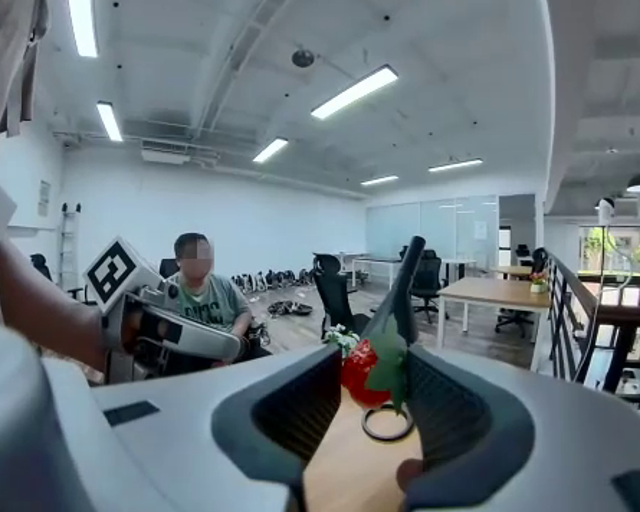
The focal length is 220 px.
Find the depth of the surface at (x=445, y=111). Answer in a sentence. From the viewpoint of this photo, the surface at (x=445, y=111) is 301 centimeters away.
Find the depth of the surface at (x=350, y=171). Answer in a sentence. From the viewpoint of this photo, the surface at (x=350, y=171) is 631 centimeters away.
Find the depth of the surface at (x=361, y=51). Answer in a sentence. From the viewpoint of this photo, the surface at (x=361, y=51) is 203 centimeters away.
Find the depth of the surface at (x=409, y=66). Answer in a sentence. From the viewpoint of this photo, the surface at (x=409, y=66) is 216 centimeters away.
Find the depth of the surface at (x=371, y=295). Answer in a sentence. From the viewpoint of this photo, the surface at (x=371, y=295) is 457 centimeters away.
